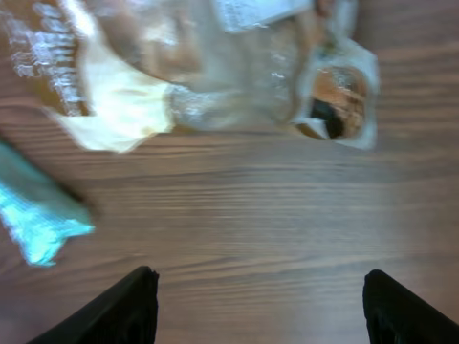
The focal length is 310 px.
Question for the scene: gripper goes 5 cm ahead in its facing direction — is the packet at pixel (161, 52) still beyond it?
yes
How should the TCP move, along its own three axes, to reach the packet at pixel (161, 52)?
left: 2.3 in; up: 2.4 in; forward: 4.3 in
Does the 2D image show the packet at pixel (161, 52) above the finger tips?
yes
